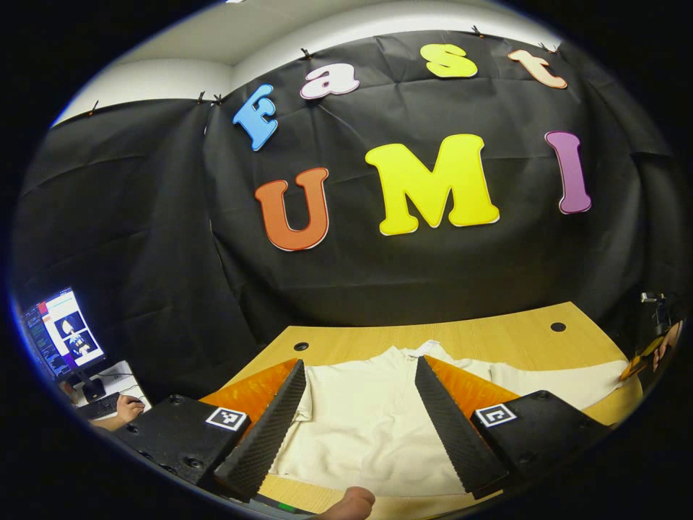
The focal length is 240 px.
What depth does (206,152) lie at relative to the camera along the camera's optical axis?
0.805 metres

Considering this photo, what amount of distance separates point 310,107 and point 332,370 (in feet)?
3.146

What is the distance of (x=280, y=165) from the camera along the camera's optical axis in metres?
0.743

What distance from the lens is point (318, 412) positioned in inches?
15.30

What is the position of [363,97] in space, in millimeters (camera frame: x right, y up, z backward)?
(42, 605, -580)

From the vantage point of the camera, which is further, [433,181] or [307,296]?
[307,296]

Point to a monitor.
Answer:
[57, 333]

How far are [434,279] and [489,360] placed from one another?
315 millimetres

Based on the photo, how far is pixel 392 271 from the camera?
0.685m

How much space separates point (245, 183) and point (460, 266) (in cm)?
83.7

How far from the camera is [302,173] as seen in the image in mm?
717

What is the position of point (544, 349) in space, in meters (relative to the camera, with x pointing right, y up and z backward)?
(0.508, -0.262, -0.386)

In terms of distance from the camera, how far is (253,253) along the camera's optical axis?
0.844 m

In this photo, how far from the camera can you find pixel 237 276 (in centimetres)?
91.6

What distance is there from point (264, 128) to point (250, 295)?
0.794 meters

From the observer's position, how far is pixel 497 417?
0.173ft

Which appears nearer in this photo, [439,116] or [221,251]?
[439,116]
